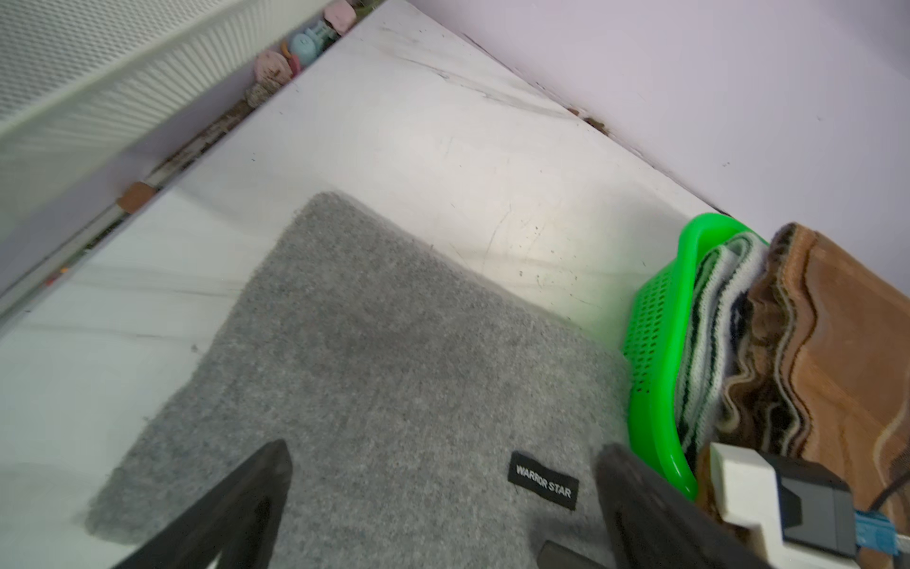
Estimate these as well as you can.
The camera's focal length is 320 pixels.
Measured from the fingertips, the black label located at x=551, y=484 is 166 millimeters away.
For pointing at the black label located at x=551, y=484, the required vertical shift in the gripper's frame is down.
